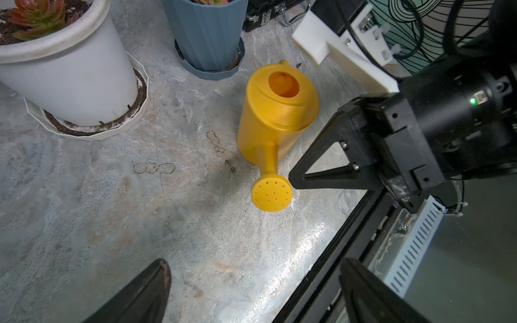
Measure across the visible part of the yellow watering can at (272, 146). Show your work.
Actual size ~ 16.3 cm
Edge pixels: (260, 208), (288, 66)
Size in pixels = sqrt((288 - 260)**2 + (208 - 66)**2) = 145 px
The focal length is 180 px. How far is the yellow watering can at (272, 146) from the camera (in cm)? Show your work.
Depth = focal length * actual size / size in pixels = 180 * 16.3 / 145 = 20.2 cm
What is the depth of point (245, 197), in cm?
29.8
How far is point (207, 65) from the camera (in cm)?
33.6
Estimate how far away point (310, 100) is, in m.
0.21
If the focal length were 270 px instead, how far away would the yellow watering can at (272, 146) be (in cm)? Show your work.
Depth = focal length * actual size / size in pixels = 270 * 16.3 / 145 = 30.4 cm
